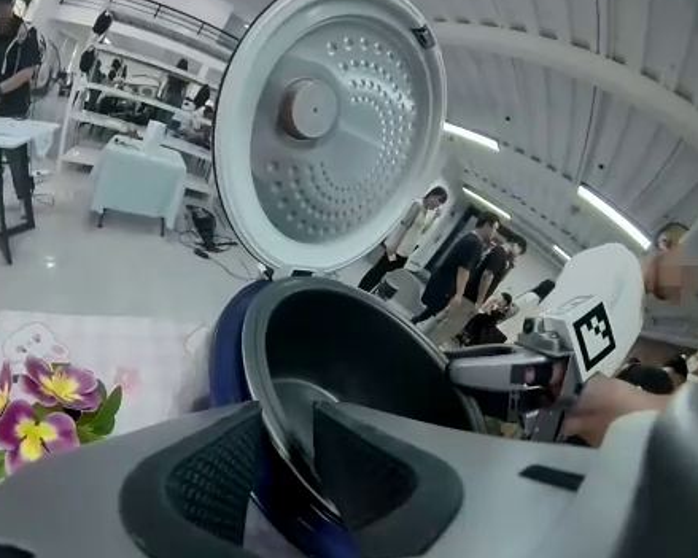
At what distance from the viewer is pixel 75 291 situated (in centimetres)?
75.3

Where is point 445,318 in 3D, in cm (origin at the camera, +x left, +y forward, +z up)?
(-111.0, 276.7, -43.9)

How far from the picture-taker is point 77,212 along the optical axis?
42.59 inches

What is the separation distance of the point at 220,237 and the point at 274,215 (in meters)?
2.37

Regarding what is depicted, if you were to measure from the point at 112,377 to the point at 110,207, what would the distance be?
1812 millimetres

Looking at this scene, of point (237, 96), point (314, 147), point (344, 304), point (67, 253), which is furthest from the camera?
point (67, 253)

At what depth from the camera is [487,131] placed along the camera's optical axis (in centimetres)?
302.3

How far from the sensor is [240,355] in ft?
0.41

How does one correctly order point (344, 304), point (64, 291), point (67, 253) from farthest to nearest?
point (67, 253)
point (64, 291)
point (344, 304)

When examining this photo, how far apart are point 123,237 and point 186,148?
5.283 feet

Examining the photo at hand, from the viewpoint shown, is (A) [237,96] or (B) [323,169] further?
(B) [323,169]

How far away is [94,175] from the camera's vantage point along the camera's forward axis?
0.99 m

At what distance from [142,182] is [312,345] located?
1877 millimetres

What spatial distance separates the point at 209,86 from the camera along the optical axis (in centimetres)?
195.2

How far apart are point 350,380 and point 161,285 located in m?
1.53

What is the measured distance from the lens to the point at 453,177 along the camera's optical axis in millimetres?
4437

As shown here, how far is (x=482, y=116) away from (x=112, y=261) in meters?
4.19

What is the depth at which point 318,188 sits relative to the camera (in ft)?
0.70

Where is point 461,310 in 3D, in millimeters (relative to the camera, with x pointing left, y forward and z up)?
(-1244, 2655, -335)

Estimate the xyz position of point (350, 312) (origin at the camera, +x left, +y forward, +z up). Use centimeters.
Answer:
(-0.2, 25.4, -3.5)

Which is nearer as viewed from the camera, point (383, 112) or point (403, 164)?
point (383, 112)

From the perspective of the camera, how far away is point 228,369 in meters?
0.12

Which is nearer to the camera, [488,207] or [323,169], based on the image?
[323,169]
